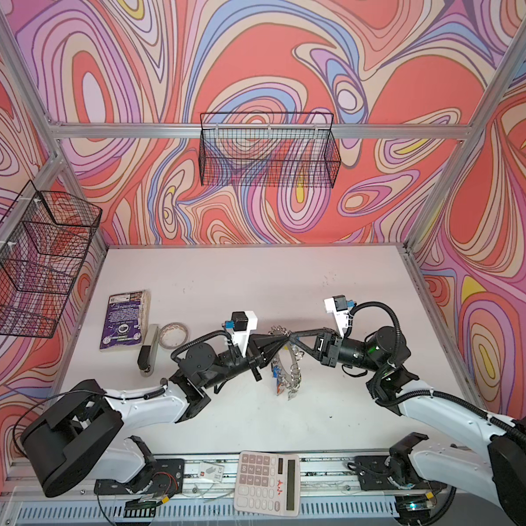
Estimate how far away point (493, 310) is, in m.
0.862
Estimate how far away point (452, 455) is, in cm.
57.3
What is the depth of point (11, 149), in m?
0.787
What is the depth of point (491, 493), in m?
0.477
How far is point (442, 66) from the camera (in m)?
0.828
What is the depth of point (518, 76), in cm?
80.4
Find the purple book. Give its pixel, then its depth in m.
(125, 326), 0.975 m
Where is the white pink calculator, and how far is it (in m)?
(266, 483), 0.720 m
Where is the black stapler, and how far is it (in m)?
(146, 360), 0.865 m
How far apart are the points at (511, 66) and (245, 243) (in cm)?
91.0
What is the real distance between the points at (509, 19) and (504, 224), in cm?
47.8
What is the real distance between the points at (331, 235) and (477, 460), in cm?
87.0
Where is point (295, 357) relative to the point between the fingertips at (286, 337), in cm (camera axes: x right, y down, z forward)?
1.7, 3.9, -1.7
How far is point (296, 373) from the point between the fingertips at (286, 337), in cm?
7.9
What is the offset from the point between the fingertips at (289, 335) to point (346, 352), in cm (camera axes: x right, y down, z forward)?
11.3, 2.8, -4.0
